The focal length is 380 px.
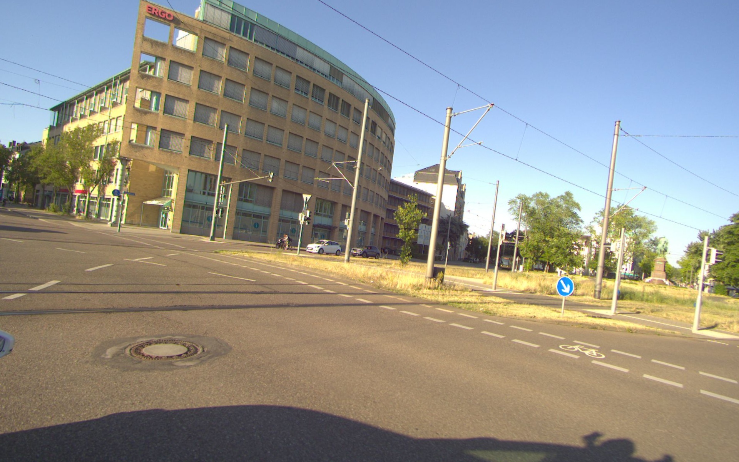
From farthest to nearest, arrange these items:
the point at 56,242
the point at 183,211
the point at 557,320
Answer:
the point at 183,211
the point at 56,242
the point at 557,320

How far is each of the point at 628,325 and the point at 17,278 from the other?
16.1m

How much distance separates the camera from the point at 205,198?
42.8 meters

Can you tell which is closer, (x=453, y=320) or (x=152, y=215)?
(x=453, y=320)

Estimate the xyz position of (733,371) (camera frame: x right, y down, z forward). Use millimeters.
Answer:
(7302, 2526, 7661)

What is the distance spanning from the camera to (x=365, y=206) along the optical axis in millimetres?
62493

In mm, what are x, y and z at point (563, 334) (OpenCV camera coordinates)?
(4674, 2176, 9223)

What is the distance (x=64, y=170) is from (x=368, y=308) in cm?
5894

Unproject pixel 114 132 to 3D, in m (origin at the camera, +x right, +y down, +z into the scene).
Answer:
(-35.63, -14.54, 52.61)

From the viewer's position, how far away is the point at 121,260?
1136 centimetres

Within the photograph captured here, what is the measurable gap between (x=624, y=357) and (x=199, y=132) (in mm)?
43591

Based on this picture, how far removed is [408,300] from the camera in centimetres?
1162

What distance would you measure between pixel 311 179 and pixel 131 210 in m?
22.7

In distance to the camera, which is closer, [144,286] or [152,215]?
[144,286]

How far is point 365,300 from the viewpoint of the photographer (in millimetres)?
10388

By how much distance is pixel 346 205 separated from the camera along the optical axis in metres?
57.3

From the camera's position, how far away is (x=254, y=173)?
45171 mm

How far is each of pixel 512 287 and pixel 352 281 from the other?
12.1 m

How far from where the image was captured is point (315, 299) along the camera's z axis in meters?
9.42

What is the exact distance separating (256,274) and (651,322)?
15491mm

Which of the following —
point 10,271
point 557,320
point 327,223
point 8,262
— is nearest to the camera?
point 10,271

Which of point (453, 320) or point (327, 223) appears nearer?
point (453, 320)

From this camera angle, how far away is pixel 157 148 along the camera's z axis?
130 feet
